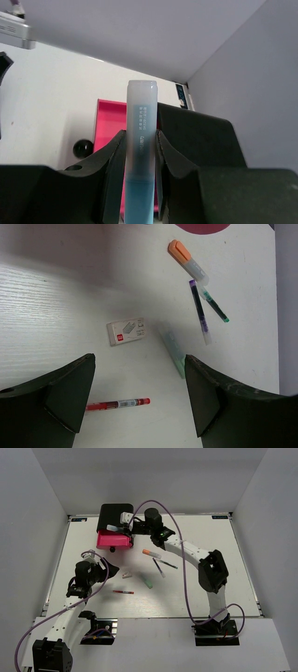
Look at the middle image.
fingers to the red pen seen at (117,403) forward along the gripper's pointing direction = 0.8 centimetres.
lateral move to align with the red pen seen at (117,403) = 3.3 centimetres to the left.
